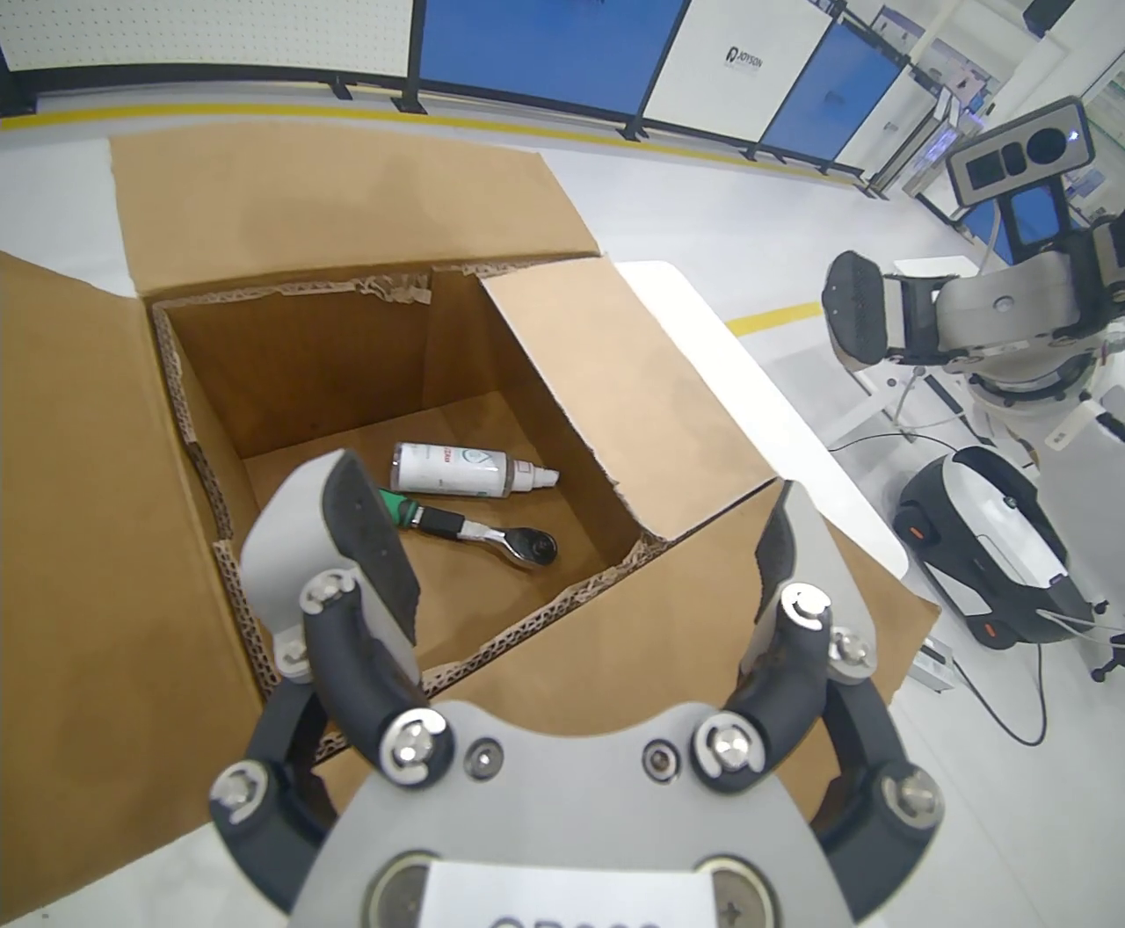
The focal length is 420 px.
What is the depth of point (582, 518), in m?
0.388
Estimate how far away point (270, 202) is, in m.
0.235
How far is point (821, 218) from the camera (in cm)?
320.3
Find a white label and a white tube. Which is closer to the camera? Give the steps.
White label: at (462, 894), depth ~ 4.6 cm
White tube: at (419, 468), depth ~ 33.3 cm
Comparison: 4.6 < 33.3
Closer to the camera: white label
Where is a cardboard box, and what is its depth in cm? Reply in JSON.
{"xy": [365, 291], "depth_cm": 26.0}
